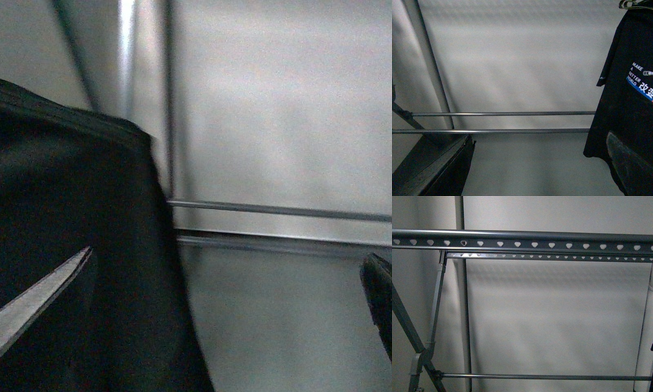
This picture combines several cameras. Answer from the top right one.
(1) What is the Euclidean distance between pixel (621, 55) and pixel (638, 37)? [mm] Roughly is fine.
Solution: 78
(2) What's the camera's distance to the black T-shirt @ (626, 89)? [mm] Roughly is fine.
Solution: 662
(3) For pixel (616, 162) and pixel (641, 26), which is farther from the camera?
Solution: pixel (641, 26)
(4) Tell me: pixel (638, 37) or pixel (636, 158), which is nearer the camera?
Solution: pixel (636, 158)
(5) Which sits closer to the camera, pixel (620, 168) or pixel (634, 59), in this frame?
Solution: pixel (620, 168)
(6) Looking at this photo, what's the depth of pixel (621, 55)? [mm] Roughly is fine.
Solution: 638
